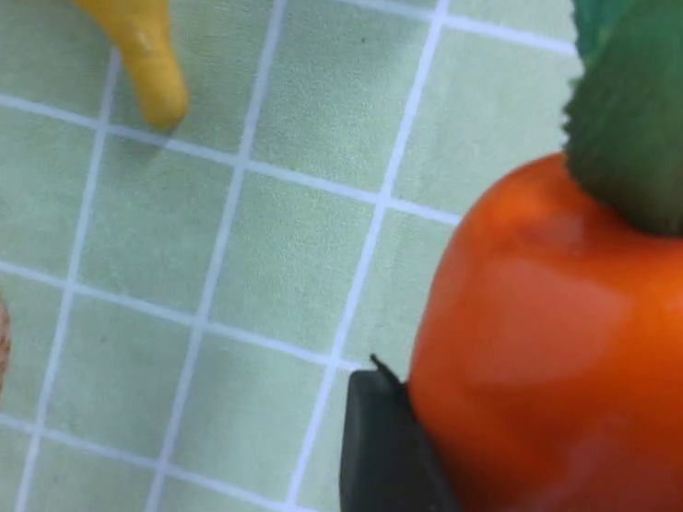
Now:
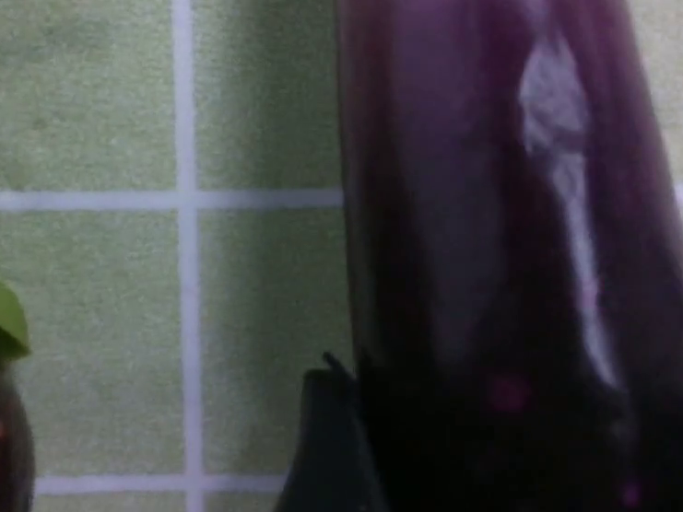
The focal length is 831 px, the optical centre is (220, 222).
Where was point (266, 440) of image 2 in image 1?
out of view
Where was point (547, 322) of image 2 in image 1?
out of view
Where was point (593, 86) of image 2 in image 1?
out of view
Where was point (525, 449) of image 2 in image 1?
out of view
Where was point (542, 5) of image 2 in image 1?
out of view
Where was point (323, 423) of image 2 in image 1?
on the gripper
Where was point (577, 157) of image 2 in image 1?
out of view
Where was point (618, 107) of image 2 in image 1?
out of view
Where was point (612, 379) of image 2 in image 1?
out of view
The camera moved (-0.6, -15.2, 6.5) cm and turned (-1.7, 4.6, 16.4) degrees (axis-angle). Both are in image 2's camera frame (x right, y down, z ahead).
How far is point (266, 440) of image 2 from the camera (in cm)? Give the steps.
Match in image 1: out of view, so can't triangulate
Depth: about 14.0 cm
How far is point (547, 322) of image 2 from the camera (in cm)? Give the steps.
Match in image 1: out of view, so can't triangulate
Depth: about 8.8 cm
